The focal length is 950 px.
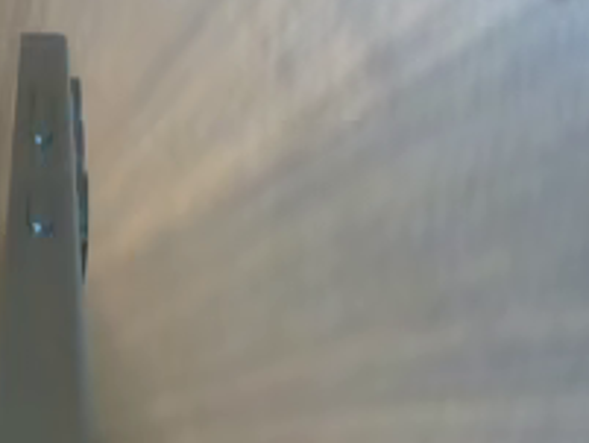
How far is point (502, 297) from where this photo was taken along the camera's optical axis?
23.8 cm

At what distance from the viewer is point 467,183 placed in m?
0.23

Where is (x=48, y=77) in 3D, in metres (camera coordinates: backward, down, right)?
(-0.132, -0.021, -0.035)

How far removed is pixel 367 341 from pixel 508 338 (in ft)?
0.21

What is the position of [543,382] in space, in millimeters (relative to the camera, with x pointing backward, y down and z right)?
(-239, 37, 54)

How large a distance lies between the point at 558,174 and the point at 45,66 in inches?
4.51

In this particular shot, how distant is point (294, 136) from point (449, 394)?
0.08 metres

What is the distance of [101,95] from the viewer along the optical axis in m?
0.42

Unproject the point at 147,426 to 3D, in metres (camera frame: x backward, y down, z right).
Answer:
(-0.571, 0.124, -0.088)

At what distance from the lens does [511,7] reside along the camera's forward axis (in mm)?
202

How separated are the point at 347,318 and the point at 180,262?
12.7 cm

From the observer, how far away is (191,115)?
0.35 metres

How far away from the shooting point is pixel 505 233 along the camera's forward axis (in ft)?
0.75

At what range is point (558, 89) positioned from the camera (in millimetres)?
201

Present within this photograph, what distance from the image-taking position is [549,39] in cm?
19.7

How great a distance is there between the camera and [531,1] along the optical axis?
19.7 cm
